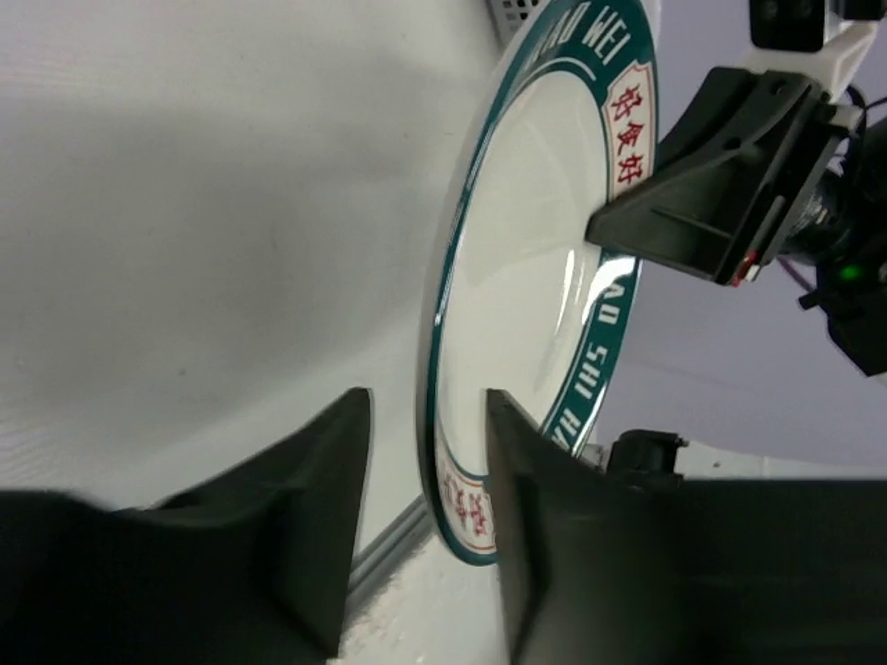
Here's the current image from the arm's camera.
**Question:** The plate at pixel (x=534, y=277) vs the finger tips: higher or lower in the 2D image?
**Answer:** Higher

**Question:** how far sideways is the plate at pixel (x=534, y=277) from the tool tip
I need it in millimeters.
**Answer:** Right 40 millimeters

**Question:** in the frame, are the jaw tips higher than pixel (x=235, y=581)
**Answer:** Yes

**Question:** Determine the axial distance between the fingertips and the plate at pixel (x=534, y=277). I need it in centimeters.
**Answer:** 7.1 centimeters

